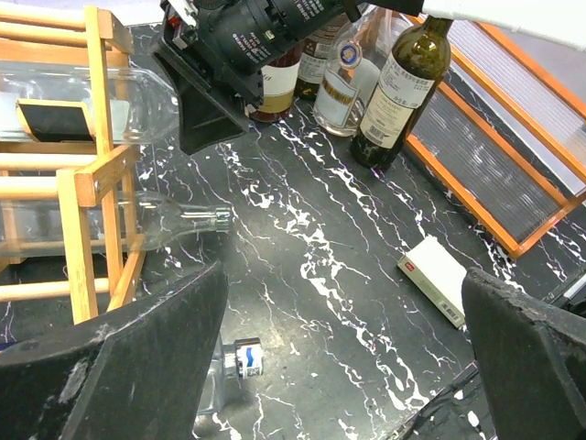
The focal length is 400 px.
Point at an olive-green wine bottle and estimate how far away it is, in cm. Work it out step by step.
Pixel: (416, 68)
Edges: (379, 78), (427, 102)
Apparent span = √((427 − 379)² + (102 − 78)²) = 54 px
Physical span ≈ 6.8 cm
Distance = focal length × physical span ÷ apparent span = 400 × 6.8 ÷ 54 = 50.4 cm
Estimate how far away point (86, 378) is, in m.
0.070
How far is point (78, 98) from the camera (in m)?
0.333
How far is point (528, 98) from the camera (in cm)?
59.4
